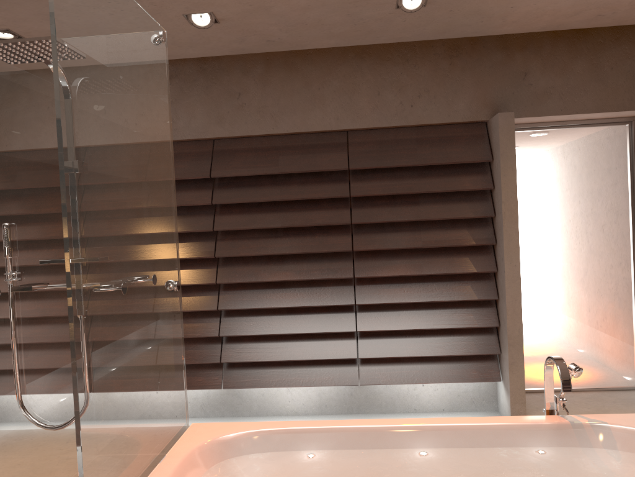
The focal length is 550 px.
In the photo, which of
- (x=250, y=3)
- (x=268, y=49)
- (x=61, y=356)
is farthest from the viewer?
(x=268, y=49)

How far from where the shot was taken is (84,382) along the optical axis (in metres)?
1.54

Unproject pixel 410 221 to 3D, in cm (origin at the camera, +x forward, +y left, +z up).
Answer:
(390, -66, 12)

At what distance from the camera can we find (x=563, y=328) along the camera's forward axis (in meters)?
4.10

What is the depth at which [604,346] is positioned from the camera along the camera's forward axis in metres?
4.08

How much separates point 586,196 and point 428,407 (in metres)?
1.93

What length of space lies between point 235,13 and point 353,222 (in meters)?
1.56

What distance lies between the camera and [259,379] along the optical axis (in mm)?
3946

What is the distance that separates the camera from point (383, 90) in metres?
3.86

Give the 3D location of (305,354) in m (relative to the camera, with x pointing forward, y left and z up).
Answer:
(3.90, 0.09, -0.82)

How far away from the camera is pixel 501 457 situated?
2.10 m

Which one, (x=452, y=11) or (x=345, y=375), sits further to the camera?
(x=345, y=375)

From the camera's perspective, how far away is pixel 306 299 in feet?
12.8

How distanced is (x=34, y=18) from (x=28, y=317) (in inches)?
63.1

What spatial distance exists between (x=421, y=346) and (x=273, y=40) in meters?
2.27

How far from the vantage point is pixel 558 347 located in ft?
13.5

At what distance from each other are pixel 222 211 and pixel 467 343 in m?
1.97

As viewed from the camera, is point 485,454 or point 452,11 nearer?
point 485,454

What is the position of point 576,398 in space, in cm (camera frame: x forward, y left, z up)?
(394, -186, -115)

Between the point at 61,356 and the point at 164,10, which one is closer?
the point at 61,356

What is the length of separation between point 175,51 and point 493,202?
236 cm

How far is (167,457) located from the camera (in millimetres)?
2051

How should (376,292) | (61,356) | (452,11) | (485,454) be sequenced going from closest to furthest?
(485,454) → (61,356) → (452,11) → (376,292)
